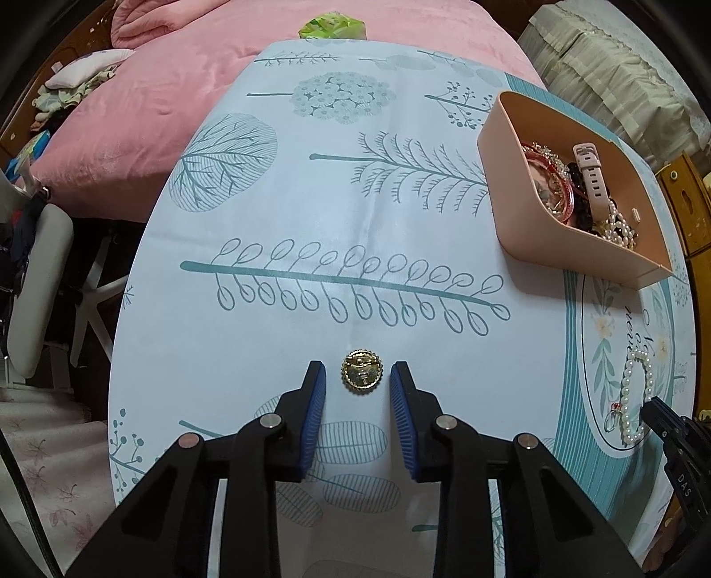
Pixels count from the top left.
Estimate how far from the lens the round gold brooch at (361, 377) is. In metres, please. In camera coordinates, the round gold brooch at (361, 377) has a depth of 0.127 m.
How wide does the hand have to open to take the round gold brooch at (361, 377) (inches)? To fit around the round gold brooch at (361, 377), the fingers should spread 0.8 in.
